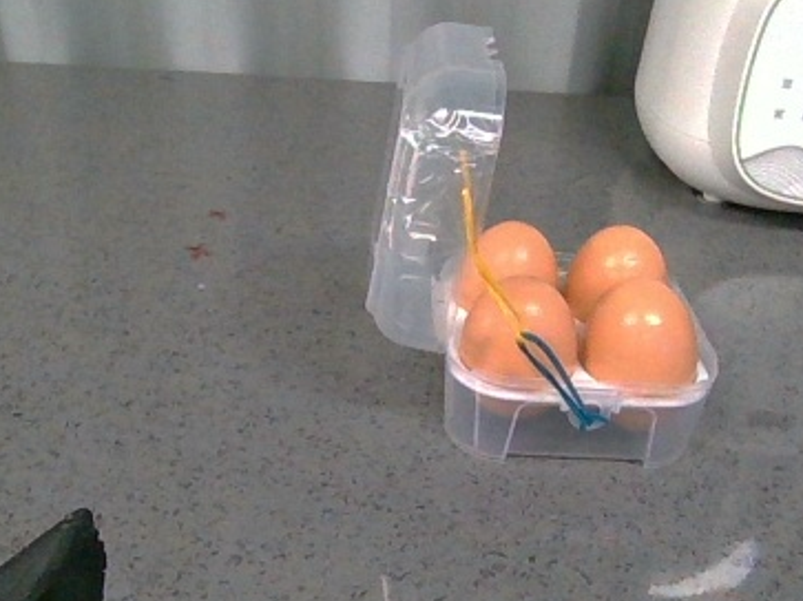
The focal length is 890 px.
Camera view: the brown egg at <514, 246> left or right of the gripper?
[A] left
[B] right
[B] right
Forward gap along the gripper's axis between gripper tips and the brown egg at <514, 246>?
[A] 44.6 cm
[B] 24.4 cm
[B] 24.4 cm
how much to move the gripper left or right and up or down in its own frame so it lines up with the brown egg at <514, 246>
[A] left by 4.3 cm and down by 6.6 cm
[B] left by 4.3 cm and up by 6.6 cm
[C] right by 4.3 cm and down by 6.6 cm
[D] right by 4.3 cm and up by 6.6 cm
[C] right by 4.3 cm and down by 6.6 cm
